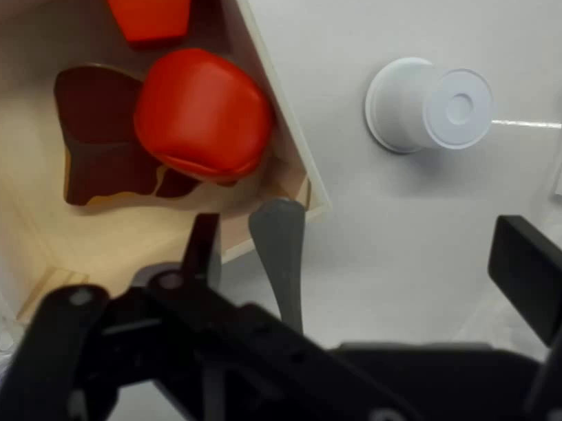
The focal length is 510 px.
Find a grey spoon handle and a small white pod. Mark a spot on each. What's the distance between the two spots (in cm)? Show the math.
Grey spoon handle: at (279, 242), depth ≈ 17.6 cm
Small white pod: at (456, 109), depth ≈ 22.7 cm
Gap in the image plane ≈ 9.7 cm
Depth gap = 22.7 - 17.6 = 5.1 cm
Total distance = √(gap in the image plane² + depth gap²) = √(9.7² + 5.1²) = 11.0 cm
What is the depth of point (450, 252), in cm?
29.1
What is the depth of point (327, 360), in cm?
8.4
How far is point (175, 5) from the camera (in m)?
0.198
